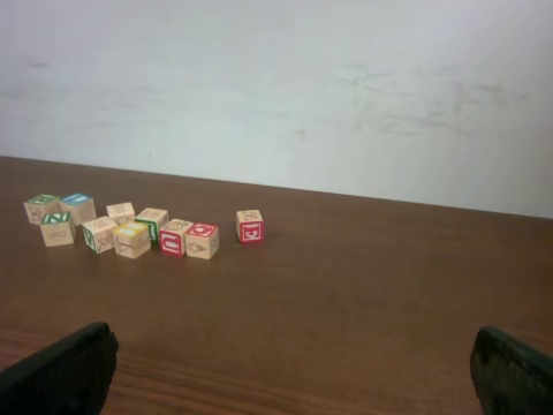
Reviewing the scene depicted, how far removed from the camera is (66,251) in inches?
17.55

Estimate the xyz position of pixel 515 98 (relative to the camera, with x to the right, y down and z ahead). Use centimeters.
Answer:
(33.4, -15.2, 50.4)

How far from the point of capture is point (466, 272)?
0.43 m

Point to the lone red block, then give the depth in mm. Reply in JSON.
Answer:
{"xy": [250, 225], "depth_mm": 468}

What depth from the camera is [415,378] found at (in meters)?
0.30

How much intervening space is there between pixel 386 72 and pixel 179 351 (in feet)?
1.47

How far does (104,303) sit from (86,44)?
44.1cm

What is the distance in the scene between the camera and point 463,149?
55.0cm

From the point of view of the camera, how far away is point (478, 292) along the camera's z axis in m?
0.40

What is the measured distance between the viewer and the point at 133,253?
17.15 inches

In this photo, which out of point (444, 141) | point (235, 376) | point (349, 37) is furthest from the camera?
point (444, 141)

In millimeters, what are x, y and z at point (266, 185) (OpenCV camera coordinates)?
(-16, -39, 644)

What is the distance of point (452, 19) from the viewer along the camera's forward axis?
0.48m

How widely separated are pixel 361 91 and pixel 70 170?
0.52 metres

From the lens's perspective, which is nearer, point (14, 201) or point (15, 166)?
point (14, 201)

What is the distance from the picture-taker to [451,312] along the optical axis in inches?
14.52

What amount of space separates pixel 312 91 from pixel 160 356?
416mm

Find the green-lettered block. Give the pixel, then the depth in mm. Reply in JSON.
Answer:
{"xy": [57, 228], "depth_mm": 451}

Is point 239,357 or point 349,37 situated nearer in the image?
point 239,357
